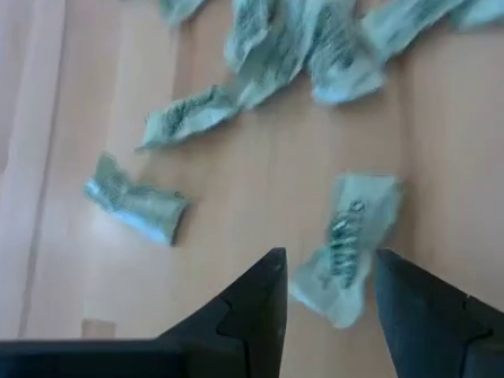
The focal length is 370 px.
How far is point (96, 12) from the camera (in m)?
0.23
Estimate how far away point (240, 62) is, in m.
0.17
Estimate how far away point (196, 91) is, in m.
0.18
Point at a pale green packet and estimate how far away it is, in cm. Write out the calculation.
Position in the image: (148, 207)
Opposite edges: (124, 221), (144, 185)
Size in pixels = sqrt((144 - 124)**2 + (221 - 185)**2) = 41 px
Actual size ~ 2.0 cm
Depth = focal length * actual size / size in pixels = 370 * 2.0 / 41 = 18.0 cm
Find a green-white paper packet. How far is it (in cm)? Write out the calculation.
Position in the image: (344, 67)
Opposite edges: (311, 52), (369, 43)
Size in pixels = sqrt((369 - 311)**2 + (52 - 43)**2) = 59 px
Actual size ~ 2.4 cm
Depth = focal length * actual size / size in pixels = 370 * 2.4 / 59 = 15.1 cm
